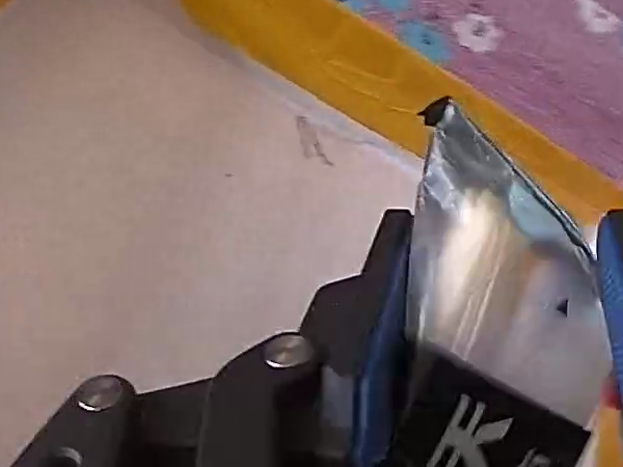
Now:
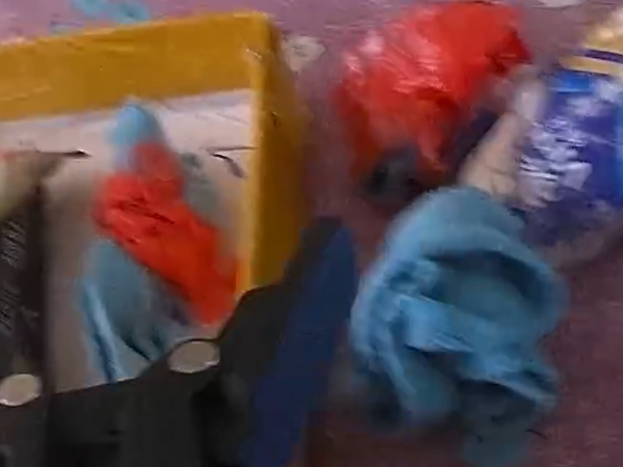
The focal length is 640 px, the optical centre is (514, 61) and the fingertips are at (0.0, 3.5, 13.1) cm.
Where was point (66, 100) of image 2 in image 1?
[377, 118]
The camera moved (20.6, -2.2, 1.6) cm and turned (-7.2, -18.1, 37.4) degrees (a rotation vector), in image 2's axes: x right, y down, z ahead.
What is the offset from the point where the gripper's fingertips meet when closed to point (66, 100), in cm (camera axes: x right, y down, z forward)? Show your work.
Same point in image 1: (377, 118)
Lens distortion: too large to triangulate
Depth by eye ≈ 19.5 cm
Right of the camera ≈ -16.6 cm
Down from the camera ≈ 1.4 cm
From the fingertips = (right, down, depth) - fingertips = (-16.6, 1.4, 19.5) - (0.0, 3.5, 13.1) = (-16.6, -2.1, 6.4) cm
Between the fingers? no
